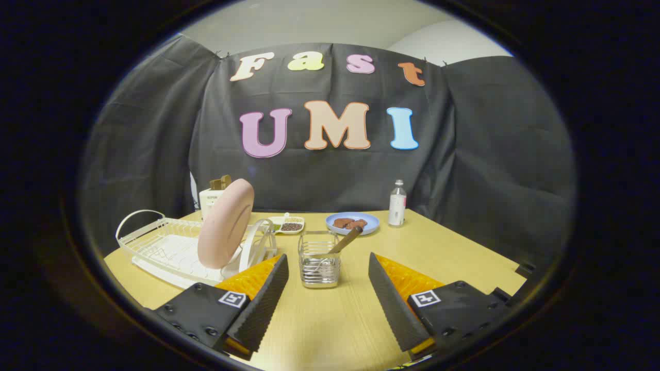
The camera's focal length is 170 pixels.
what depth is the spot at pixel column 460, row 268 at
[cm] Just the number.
27.8
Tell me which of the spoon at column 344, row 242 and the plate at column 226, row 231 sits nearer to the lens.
plate
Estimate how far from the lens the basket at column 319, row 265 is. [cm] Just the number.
27.3
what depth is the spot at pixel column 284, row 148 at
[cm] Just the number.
82.7
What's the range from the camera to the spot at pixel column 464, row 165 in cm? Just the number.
87.5
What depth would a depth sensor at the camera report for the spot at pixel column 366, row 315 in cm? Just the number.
18.9
